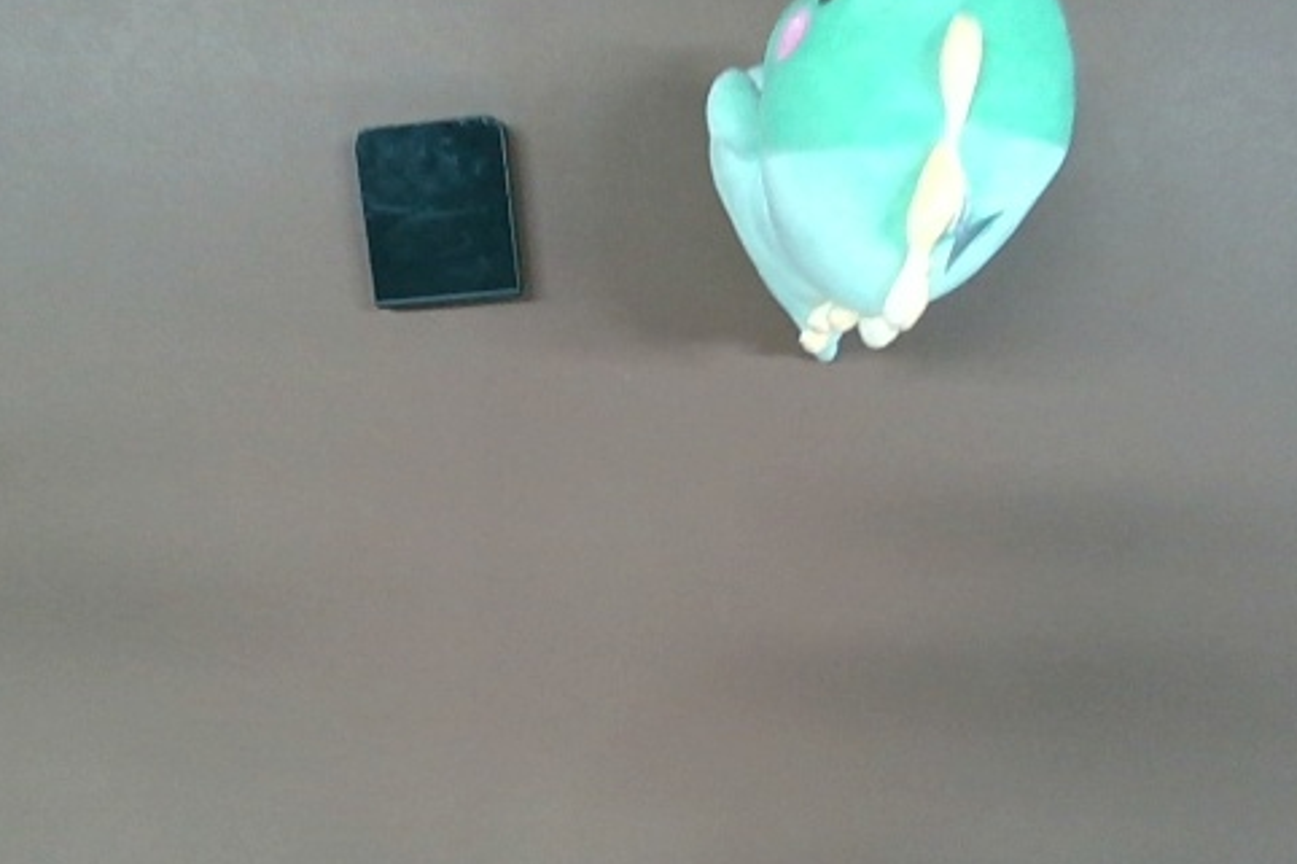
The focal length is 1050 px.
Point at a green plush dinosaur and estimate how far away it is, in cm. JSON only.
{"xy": [908, 106], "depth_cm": 31.9}
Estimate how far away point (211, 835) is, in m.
0.61
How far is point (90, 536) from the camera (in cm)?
56.4
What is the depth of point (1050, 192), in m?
0.49
